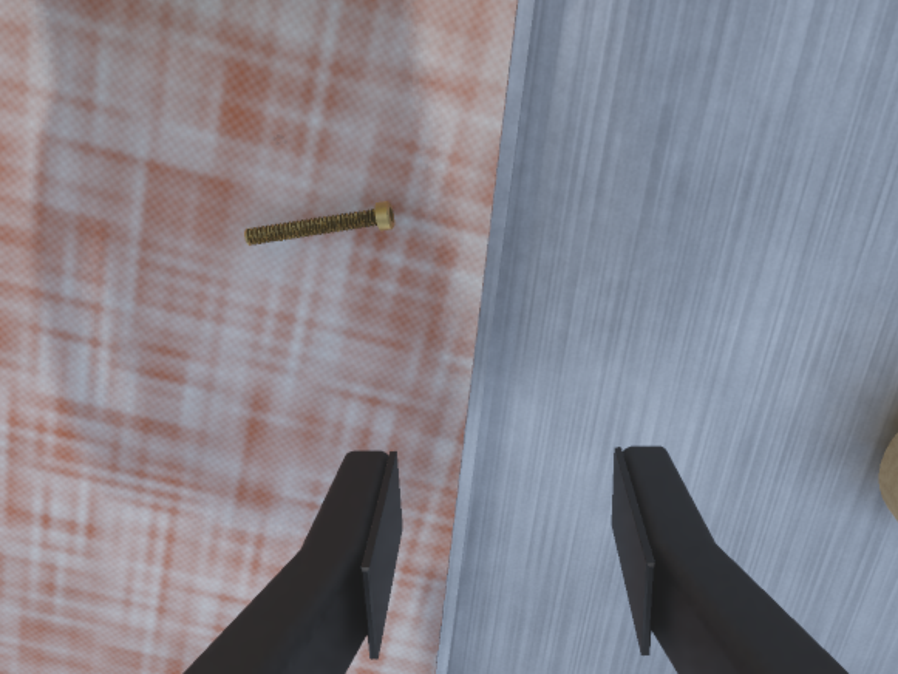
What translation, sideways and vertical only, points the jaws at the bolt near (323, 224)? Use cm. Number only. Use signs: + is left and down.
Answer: [+3.9, -4.1]
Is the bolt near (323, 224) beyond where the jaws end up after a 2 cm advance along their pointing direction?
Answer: yes
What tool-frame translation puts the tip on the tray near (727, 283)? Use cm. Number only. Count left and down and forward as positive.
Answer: [-4.9, -2.7, +3.9]
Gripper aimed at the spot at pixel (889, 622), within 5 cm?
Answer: no
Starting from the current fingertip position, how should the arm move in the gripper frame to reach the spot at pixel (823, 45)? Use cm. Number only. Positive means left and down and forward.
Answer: [-6.2, -7.7, +3.7]
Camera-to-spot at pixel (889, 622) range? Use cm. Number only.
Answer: 20.5
